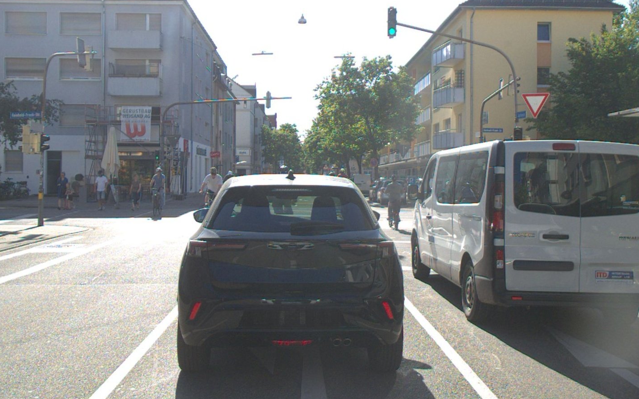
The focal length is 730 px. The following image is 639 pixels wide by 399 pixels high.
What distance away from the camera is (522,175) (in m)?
7.42

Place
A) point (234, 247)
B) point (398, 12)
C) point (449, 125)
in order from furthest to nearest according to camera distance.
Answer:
point (449, 125) > point (398, 12) > point (234, 247)

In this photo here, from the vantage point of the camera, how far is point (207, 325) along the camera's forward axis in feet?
17.4

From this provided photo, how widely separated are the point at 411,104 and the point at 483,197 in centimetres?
5089

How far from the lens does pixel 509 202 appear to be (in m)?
7.30

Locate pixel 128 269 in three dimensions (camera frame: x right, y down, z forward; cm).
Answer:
(-319, 112, 1219)

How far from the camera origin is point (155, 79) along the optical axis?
4507 cm

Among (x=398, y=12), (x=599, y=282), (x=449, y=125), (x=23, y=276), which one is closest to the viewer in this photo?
(x=599, y=282)

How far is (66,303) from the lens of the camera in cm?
889

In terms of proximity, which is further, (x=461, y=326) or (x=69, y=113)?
(x=69, y=113)

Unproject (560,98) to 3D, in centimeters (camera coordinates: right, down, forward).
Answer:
(1381, -553, 4153)

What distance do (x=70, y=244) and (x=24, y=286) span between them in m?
6.72

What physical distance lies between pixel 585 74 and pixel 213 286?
38.6 m

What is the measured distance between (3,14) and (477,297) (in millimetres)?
45619

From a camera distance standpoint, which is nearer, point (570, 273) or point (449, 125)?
point (570, 273)

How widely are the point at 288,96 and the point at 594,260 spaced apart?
33345 millimetres

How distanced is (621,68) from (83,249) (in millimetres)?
34450

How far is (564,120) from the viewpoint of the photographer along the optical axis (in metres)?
42.0

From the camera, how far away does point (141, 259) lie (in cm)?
1352

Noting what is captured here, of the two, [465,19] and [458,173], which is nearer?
[458,173]

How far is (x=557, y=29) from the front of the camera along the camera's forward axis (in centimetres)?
4695

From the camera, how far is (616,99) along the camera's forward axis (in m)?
39.6

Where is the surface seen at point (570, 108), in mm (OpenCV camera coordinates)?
(14559, -5038, 42038)
